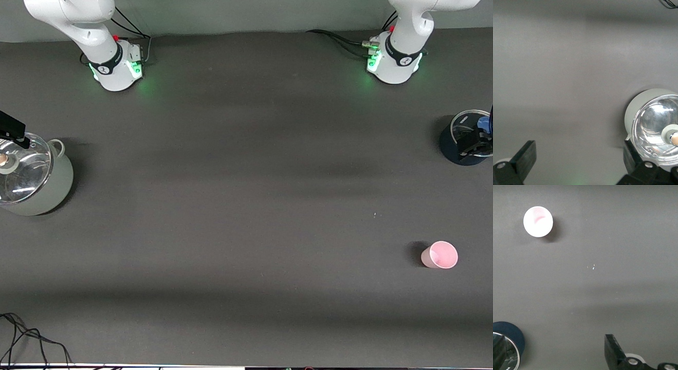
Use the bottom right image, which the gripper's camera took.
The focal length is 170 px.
Question: Quick check: width of the pink cup seen at <538, 221>? Reply in plain English.
Answer: The pink cup seen at <538, 221> is roughly 7.7 cm across.

